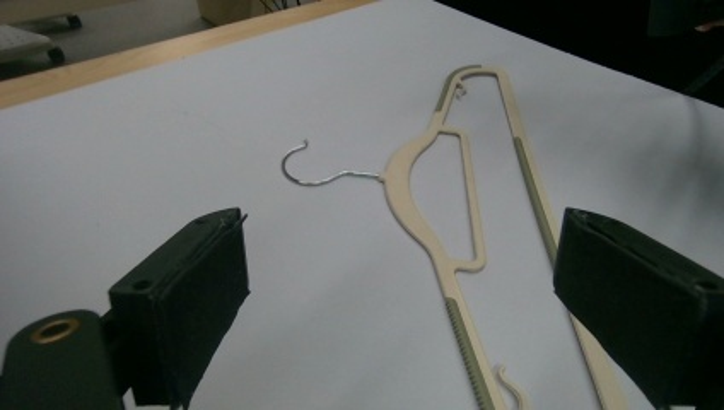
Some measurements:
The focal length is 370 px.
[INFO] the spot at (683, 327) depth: 6 cm.
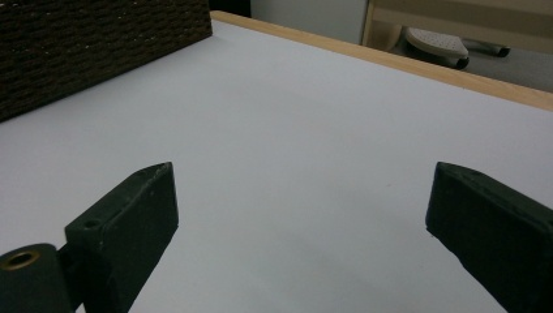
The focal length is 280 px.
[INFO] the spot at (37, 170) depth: 29 cm.
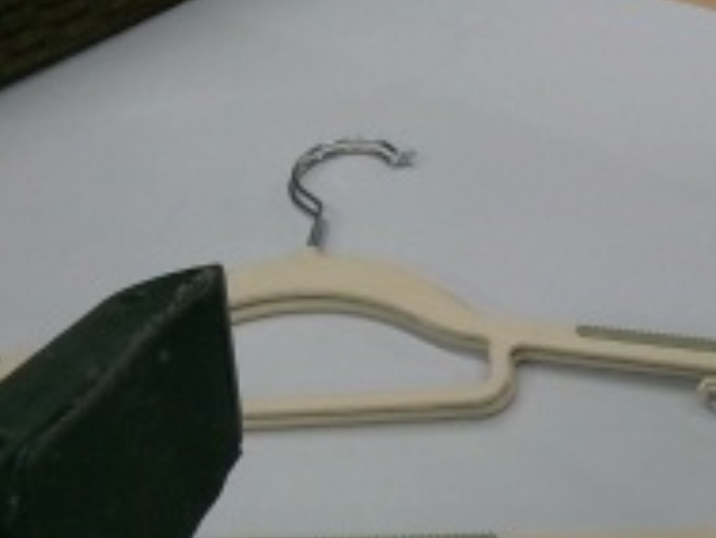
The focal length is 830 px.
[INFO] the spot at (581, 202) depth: 33 cm.
